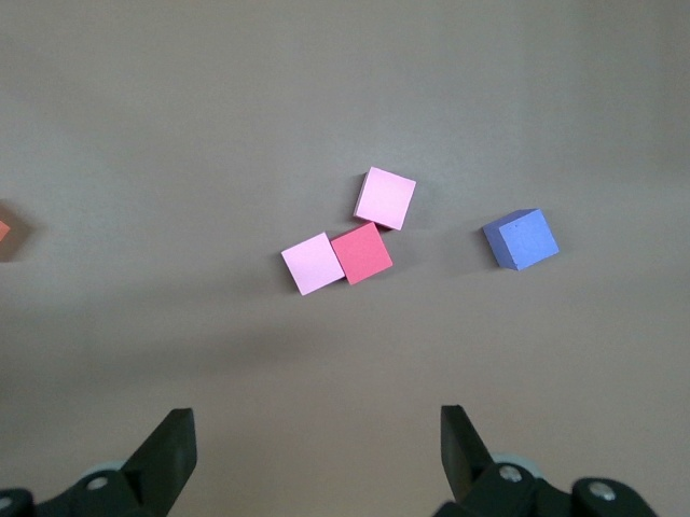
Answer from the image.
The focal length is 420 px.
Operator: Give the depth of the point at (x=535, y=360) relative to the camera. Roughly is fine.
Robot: approx. 60 cm
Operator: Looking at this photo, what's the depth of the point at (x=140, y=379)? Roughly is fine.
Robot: approx. 58 cm
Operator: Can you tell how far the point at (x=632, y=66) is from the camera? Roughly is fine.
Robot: approx. 56 cm
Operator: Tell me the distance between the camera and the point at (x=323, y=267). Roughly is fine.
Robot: approx. 51 cm
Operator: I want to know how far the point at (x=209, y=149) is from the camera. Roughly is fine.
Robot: approx. 55 cm
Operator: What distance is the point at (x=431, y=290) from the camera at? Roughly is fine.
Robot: approx. 58 cm
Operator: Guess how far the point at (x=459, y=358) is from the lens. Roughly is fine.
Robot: approx. 59 cm
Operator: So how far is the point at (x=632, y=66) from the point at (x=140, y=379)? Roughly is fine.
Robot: approx. 80 cm
